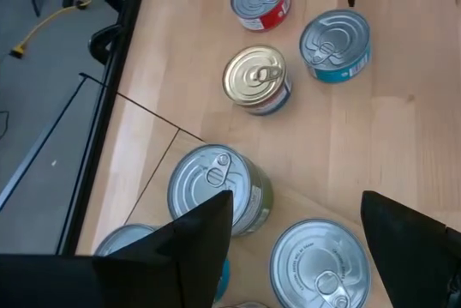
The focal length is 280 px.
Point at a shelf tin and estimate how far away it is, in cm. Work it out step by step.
Position in the image: (320, 266)
Endpoints: (270, 263), (368, 263)
Apparent size = 368 − 270 = 98 px
Actual size ≈ 8.2 cm
Depth = focal length × actual size / apparent size = 280 × 8.2 / 98 = 23.4 cm
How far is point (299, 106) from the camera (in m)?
0.362
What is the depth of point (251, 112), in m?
0.366
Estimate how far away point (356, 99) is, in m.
0.338
